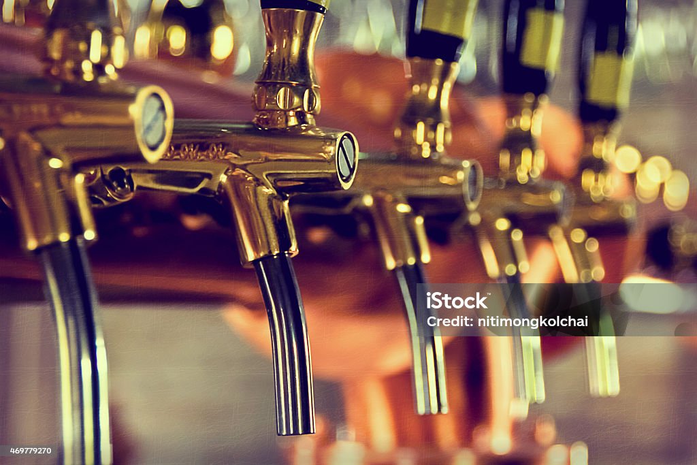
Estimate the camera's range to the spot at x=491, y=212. 0.559 m
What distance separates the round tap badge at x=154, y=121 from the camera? 0.387 m
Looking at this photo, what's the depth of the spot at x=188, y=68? 0.545 m
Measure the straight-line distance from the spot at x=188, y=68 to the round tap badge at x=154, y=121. 0.163 m
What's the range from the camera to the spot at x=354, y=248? 0.541 m
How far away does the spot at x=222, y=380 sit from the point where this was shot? 0.555 m
